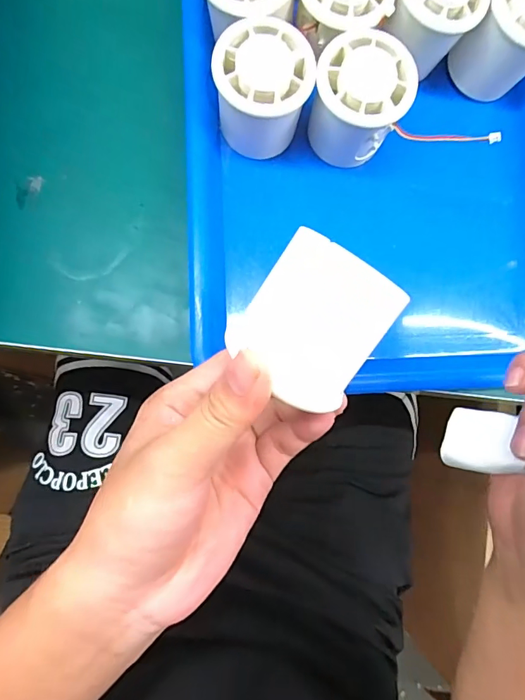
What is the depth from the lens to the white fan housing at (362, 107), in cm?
27.4
